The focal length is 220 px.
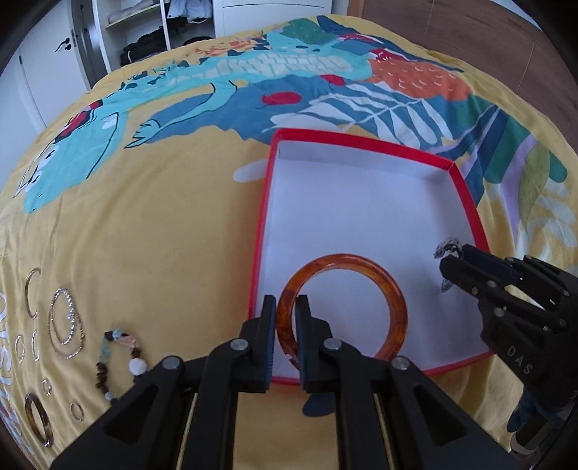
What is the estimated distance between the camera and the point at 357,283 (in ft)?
0.543

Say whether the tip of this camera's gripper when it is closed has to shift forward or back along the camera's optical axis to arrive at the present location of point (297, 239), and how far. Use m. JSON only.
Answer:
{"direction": "forward", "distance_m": 0.051}

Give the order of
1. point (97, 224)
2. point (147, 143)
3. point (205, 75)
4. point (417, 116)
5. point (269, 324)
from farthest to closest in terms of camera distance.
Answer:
1. point (205, 75)
2. point (417, 116)
3. point (147, 143)
4. point (97, 224)
5. point (269, 324)

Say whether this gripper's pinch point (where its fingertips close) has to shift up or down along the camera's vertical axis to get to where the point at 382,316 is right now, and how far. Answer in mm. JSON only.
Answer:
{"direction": "down", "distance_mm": 21}

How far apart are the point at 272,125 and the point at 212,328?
0.233 m

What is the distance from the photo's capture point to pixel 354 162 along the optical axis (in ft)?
0.703

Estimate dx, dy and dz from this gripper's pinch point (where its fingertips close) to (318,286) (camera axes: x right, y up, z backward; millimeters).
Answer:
(25, 3, -33)

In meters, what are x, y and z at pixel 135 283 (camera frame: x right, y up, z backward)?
(-0.130, -0.034, -0.158)

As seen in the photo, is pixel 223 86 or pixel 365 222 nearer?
pixel 365 222

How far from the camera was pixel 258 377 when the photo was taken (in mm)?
66

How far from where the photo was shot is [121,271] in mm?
161

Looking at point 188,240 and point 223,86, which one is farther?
point 223,86

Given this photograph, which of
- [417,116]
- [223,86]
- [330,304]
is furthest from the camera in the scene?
[223,86]

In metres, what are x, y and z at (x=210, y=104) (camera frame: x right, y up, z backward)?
(-0.118, 0.218, -0.283)

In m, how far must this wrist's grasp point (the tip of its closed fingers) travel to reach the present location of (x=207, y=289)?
0.066

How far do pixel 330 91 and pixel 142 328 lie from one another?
0.411m

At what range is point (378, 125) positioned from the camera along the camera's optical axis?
26.2cm

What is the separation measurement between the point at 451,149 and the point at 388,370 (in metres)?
0.337

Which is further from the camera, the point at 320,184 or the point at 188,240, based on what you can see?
the point at 320,184

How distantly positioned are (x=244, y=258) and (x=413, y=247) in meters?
0.148

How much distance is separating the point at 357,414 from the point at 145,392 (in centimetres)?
6.5

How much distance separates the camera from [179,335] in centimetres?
14.2

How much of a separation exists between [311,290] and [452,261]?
10.7 centimetres

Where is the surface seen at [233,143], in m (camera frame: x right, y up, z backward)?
(-0.059, 0.113, -0.228)

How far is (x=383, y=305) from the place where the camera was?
0.158 m

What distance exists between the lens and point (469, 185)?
20.5cm

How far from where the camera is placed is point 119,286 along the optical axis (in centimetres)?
15.5
